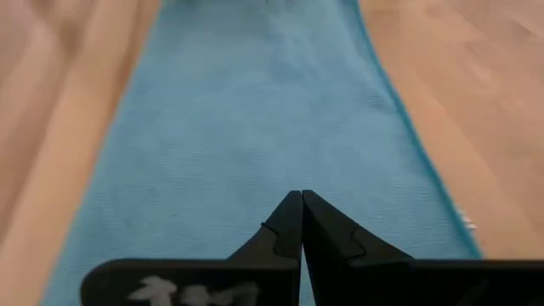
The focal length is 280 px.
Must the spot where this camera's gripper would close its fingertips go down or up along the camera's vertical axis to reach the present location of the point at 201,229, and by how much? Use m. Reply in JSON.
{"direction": "down", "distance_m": 0.022}

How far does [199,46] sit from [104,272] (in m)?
0.239

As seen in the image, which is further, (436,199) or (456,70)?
(456,70)

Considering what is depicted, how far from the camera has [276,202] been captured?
0.156 metres

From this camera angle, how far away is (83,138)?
181 mm

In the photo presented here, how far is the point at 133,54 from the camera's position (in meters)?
0.234

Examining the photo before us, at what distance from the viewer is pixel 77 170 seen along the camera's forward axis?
166 millimetres

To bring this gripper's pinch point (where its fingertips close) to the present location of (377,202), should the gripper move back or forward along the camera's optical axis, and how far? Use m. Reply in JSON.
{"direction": "forward", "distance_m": 0.048}

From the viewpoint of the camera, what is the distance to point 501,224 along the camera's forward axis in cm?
15.0

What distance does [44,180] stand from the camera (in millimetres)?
162

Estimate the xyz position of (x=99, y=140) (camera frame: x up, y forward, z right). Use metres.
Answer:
(0.009, 0.180, -0.114)

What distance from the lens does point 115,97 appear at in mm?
203

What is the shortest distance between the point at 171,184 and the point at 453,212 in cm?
16.3

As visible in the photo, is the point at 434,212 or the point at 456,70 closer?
the point at 434,212

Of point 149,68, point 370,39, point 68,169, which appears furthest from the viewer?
point 370,39

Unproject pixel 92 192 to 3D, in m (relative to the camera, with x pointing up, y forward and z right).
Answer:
(-0.022, 0.158, -0.105)

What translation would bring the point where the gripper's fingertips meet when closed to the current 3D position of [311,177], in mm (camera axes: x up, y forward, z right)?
(4, 57, 13)

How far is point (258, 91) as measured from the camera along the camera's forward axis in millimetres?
210

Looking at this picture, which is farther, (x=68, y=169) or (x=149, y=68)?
(x=149, y=68)

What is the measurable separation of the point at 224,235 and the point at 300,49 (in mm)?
173

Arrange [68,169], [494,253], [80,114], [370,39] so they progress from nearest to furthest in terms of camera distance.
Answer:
[494,253]
[68,169]
[80,114]
[370,39]

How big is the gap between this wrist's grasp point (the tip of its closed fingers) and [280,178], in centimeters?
5.7

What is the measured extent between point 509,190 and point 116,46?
0.312 metres

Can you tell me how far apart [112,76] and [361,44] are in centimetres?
21.3

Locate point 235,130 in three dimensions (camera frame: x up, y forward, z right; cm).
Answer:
(1.6, 18.7, -2.5)

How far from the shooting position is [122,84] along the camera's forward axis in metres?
0.212

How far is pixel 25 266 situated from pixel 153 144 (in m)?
0.087
